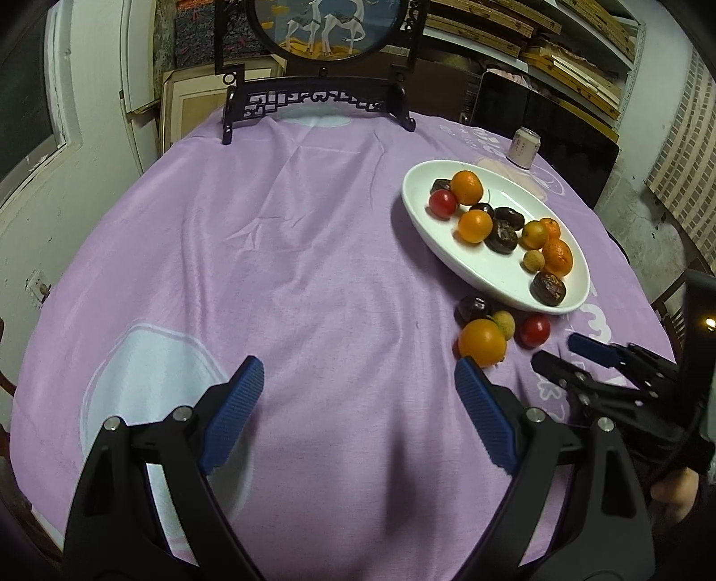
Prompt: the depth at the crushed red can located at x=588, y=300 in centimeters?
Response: not found

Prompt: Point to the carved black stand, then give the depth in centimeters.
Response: x=313, y=96, 45 cm

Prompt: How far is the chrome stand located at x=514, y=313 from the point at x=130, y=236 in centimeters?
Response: chrome stand not found

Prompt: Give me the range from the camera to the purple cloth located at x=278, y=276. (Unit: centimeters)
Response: 22 cm

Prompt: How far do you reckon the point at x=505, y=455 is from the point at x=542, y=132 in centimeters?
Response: 147 cm

